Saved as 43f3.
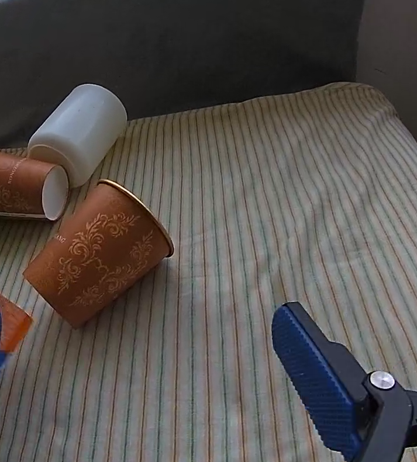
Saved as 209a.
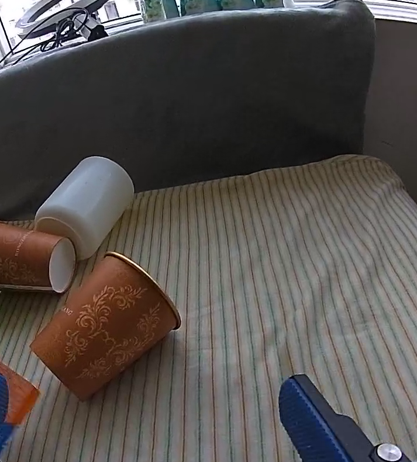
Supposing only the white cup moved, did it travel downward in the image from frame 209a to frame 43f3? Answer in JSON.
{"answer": "no"}
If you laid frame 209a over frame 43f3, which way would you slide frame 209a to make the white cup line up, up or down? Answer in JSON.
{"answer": "up"}
